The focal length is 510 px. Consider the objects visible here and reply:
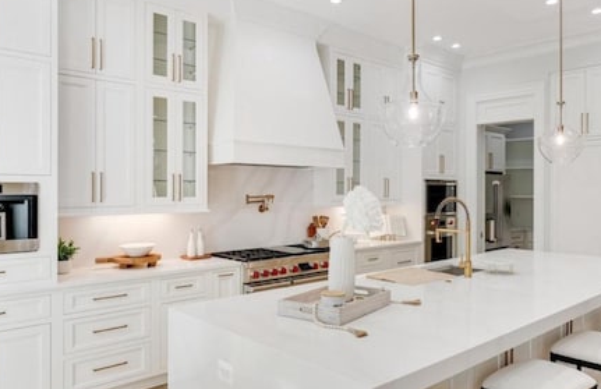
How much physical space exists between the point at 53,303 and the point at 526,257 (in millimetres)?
3201

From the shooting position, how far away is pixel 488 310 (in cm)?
209

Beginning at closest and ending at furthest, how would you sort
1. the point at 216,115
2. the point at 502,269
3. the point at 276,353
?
1. the point at 276,353
2. the point at 502,269
3. the point at 216,115

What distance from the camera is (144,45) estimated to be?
3695 mm

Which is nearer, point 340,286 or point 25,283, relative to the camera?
point 340,286

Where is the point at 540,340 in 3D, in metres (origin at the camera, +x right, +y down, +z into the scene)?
(1.32, 0.81, 2.70)

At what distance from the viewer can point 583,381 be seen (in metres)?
2.02

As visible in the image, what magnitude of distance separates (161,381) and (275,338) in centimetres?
230

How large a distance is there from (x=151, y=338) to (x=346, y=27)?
3184mm

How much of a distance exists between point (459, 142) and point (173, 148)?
358cm

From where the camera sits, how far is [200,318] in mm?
1979

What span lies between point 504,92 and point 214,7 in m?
3.35

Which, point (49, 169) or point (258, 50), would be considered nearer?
point (49, 169)

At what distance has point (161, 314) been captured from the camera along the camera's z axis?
3599 mm

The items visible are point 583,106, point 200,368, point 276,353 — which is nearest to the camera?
point 276,353

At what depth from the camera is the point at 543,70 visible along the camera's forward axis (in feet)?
17.2

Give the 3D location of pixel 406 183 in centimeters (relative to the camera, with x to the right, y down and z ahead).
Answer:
(117, -12, 553)

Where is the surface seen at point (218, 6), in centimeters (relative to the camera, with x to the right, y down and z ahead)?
(-63, -146, 404)

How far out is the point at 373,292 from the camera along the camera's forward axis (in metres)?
2.16

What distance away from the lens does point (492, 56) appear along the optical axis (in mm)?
5670

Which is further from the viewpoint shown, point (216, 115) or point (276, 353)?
point (216, 115)

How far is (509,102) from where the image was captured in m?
5.56

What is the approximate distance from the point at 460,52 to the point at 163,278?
13.4 feet
